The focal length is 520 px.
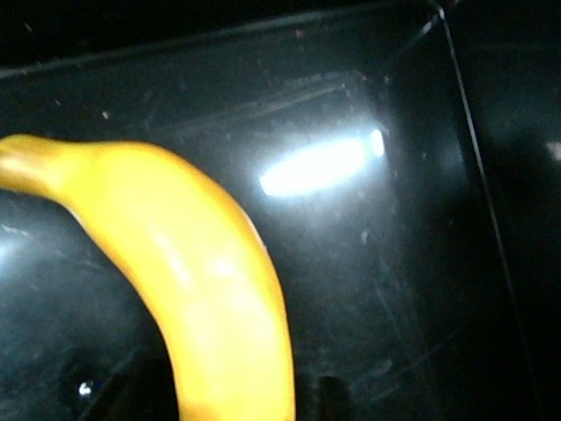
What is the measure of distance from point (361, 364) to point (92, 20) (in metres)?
0.146

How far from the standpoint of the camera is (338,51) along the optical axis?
19.4 centimetres

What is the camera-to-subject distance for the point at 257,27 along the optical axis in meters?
0.186

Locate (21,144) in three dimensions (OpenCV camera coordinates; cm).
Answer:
(-7.8, -2.0, 15.2)

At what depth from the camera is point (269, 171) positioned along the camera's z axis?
0.596ft

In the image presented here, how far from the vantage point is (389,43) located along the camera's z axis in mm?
201

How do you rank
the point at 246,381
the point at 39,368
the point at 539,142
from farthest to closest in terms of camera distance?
the point at 539,142
the point at 39,368
the point at 246,381

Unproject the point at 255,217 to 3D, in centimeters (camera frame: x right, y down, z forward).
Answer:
(-0.9, 0.2, 17.8)

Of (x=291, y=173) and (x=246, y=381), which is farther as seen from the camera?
(x=291, y=173)

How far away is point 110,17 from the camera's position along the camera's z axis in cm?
16.3

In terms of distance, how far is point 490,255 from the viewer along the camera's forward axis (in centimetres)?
19.9

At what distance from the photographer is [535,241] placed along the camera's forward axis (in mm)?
191

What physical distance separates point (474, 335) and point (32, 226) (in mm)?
161

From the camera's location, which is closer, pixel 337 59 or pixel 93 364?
pixel 93 364

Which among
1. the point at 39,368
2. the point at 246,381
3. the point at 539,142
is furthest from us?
the point at 539,142

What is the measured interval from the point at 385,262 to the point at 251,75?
0.272 feet

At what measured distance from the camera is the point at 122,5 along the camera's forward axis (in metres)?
0.160

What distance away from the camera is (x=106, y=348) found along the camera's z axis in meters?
0.165

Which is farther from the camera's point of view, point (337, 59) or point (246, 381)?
point (337, 59)

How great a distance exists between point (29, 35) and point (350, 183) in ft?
0.385

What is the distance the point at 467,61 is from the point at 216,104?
9.8 centimetres

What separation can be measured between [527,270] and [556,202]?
29 millimetres

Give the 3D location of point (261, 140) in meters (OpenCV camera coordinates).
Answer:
(-0.007, -0.025, 0.183)
